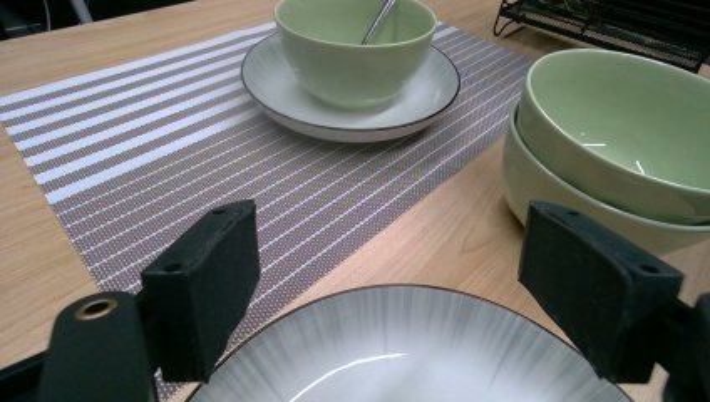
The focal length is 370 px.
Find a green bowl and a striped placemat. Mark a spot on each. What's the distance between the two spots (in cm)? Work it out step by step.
Green bowl: at (354, 74), depth ≈ 31.9 cm
Striped placemat: at (146, 139), depth ≈ 28.1 cm
Difference across the image ≈ 17.3 cm
Depth difference = 31.9 - 28.1 = 3.8 cm
Distance = √(difference across the image² + depth difference²) = √(17.3² + 3.8²) = 17.7 cm
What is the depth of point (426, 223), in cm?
29.1
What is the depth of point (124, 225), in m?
0.216
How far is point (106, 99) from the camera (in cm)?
30.3
